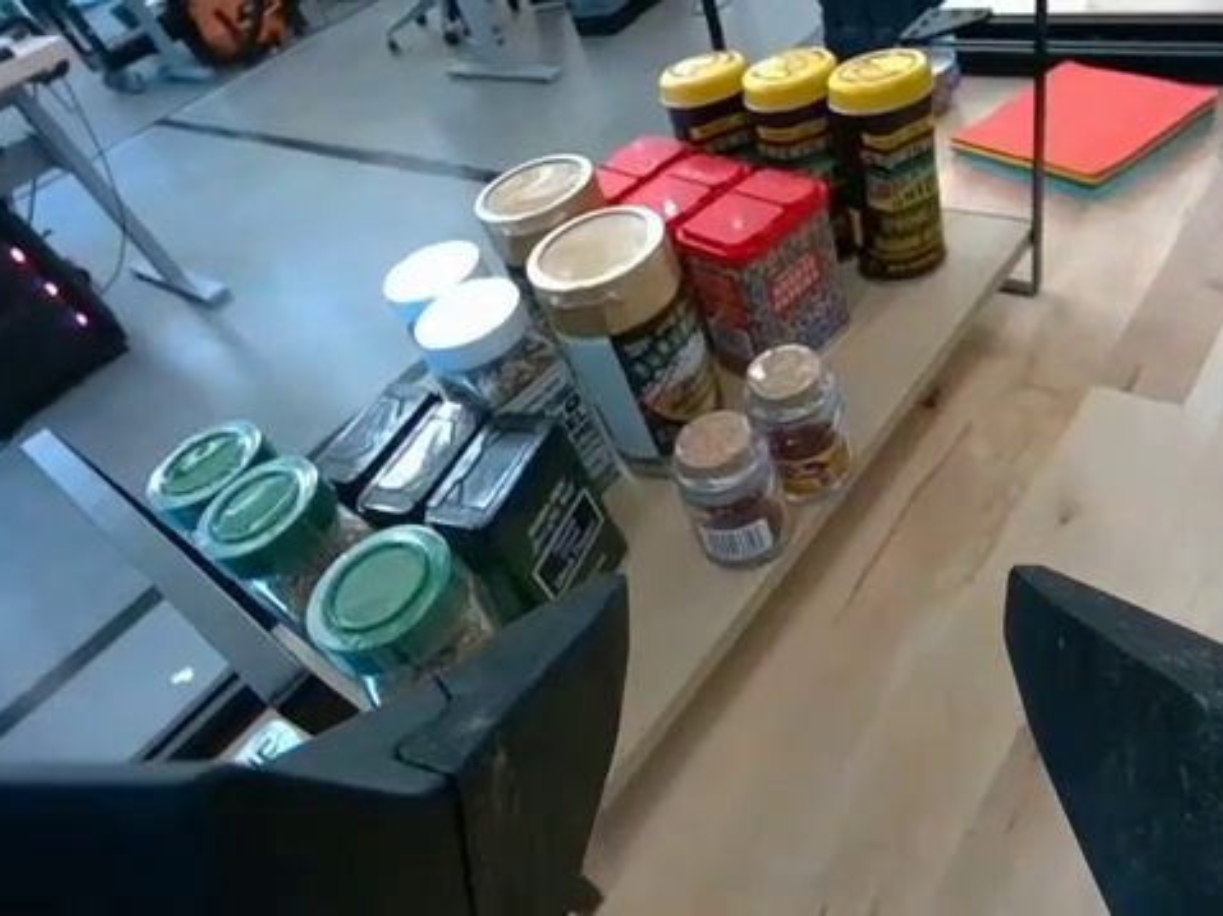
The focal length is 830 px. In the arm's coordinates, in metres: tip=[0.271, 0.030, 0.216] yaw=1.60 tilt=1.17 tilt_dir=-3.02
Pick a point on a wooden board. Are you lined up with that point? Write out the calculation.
Wooden board: at (945, 315)
Spot straight below the gripper: below the image
Error right in the image ~ 0.062 m
Error up in the image ~ 0.291 m
Image right, in the arm's axes = (cos(yaw), sin(yaw)) = (cos(1.60), sin(1.60)) = (-0.029, 1.000)
Image up, in the arm's axes = (-sin(yaw), cos(yaw)) = (-1.000, -0.029)
Move = error right * image right + error up * image up = 0.062 * (-0.029, 1.000) + 0.291 * (-1.000, -0.029) = (-0.293, 0.054) m
Goal = tip + move = (0.271, 0.030) + (-0.293, 0.054) = (-0.022, 0.084) m
Length of the move = sqrt((-0.293)**2 + 0.054**2) = 0.298 m
Lined up (within 0.02 m)? 0.298 >= 0.02, so no
